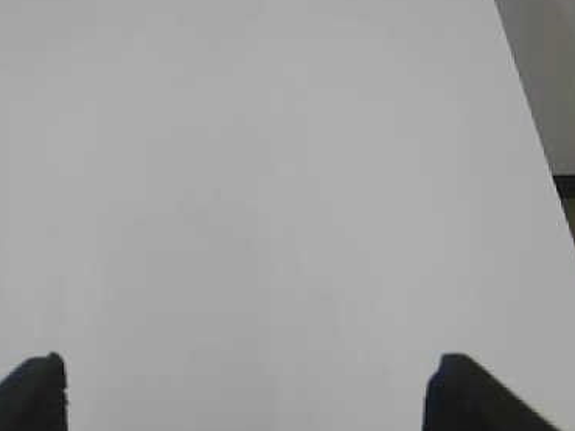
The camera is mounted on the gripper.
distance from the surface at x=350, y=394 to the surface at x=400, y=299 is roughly 54 millimetres
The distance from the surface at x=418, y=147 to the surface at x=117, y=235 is 168 millimetres.
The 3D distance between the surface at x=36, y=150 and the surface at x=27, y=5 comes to 104 millimetres.
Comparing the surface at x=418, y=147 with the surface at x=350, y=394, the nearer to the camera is the surface at x=350, y=394.
